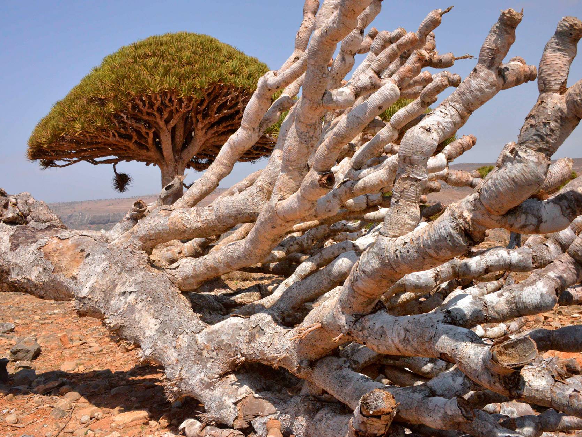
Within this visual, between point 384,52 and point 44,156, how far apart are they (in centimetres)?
1102

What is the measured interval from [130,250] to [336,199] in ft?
7.52

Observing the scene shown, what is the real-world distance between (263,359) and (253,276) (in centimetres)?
415

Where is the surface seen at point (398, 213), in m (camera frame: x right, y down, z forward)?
(0.60, -0.03, 2.36)

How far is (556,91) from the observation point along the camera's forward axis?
1855mm

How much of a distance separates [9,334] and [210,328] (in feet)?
13.4

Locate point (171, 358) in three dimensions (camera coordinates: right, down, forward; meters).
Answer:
(-1.03, 1.20, 3.64)

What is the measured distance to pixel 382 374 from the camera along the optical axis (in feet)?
12.6

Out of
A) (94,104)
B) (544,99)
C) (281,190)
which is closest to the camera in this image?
(544,99)

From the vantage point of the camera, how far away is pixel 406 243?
2194 mm

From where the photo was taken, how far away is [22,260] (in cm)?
420

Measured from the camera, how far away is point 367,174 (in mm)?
4009

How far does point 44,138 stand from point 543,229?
11.4 metres

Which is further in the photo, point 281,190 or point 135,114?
point 135,114

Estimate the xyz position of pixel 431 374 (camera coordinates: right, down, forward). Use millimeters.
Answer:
(1146, 1267, 3458)

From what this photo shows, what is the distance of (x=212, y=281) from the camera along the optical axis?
19.1 ft

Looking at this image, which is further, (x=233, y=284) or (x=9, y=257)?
(x=233, y=284)

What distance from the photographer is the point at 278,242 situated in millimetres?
3732

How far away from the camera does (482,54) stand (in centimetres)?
209

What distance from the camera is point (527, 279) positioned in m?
2.73

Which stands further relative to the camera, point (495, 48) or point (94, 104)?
point (94, 104)

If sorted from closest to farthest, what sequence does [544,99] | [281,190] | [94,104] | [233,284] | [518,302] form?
[544,99] < [518,302] < [281,190] < [233,284] < [94,104]

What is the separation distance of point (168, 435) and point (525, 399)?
2.61 meters
